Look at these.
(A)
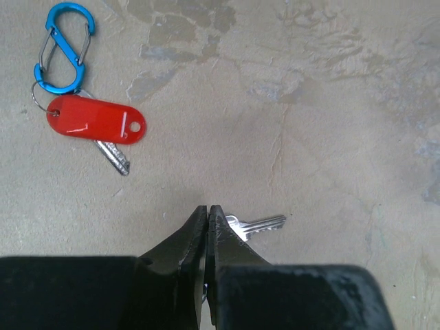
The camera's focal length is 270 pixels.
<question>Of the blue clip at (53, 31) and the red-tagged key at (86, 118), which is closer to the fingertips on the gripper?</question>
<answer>The red-tagged key</answer>
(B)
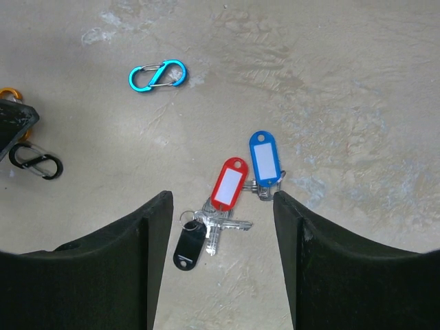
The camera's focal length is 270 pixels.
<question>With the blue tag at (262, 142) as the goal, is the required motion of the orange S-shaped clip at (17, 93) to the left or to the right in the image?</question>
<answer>Right</answer>
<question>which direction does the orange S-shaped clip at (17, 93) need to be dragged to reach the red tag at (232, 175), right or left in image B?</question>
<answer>Right</answer>
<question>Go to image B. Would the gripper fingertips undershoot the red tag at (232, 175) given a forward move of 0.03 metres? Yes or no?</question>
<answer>Yes</answer>
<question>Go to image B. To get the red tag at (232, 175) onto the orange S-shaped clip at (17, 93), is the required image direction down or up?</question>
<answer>Up</answer>
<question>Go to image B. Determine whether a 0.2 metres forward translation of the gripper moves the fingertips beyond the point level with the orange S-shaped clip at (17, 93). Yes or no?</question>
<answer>Yes</answer>
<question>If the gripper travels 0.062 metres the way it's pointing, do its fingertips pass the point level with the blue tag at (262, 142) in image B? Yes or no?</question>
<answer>No</answer>
